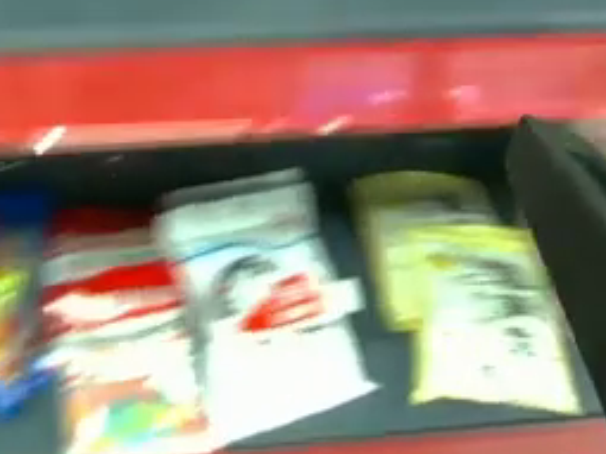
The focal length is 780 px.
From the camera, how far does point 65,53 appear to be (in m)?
0.32

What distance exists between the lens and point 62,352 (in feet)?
2.16

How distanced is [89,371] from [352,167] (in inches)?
14.28

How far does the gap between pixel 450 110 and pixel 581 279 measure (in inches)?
10.42

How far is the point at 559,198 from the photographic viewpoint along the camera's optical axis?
4.88 inches

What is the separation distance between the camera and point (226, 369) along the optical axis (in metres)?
0.68

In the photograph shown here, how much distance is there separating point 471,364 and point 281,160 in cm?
27.1

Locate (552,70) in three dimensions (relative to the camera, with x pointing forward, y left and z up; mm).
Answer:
(379, -111, 72)

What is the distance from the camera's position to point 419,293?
762 mm

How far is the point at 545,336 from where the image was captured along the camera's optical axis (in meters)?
0.76

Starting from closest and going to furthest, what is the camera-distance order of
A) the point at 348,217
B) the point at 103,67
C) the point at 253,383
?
1. the point at 103,67
2. the point at 253,383
3. the point at 348,217

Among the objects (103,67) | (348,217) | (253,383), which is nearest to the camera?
(103,67)

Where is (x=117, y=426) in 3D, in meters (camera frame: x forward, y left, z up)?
(0.639, 0.153, -0.165)

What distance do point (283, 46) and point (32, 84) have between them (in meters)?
0.11

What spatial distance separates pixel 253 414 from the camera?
669 millimetres

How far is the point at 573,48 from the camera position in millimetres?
377

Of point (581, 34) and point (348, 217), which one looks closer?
point (581, 34)

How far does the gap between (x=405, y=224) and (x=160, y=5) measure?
49.8cm

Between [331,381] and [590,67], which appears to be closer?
[590,67]

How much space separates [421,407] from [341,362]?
3.06 inches

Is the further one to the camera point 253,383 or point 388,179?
point 388,179

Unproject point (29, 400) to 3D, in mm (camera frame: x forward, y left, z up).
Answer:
(641, 230, -148)

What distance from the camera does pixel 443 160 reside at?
2.899 ft
